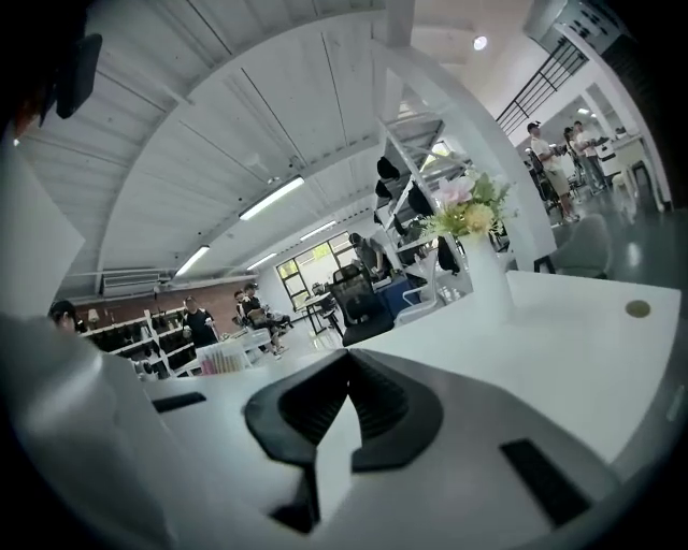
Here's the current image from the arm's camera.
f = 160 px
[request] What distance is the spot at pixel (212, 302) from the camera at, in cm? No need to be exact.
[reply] Its depth is about 343 cm.
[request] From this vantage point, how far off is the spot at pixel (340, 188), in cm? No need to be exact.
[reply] Looks like 349 cm.
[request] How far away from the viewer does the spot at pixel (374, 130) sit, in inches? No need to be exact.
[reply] Roughly 81 in.
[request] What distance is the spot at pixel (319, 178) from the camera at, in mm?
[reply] About 2797 mm.
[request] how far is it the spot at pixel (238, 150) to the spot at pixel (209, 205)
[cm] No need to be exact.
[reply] Estimated: 109 cm.
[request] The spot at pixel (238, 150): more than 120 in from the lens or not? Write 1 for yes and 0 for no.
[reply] 0
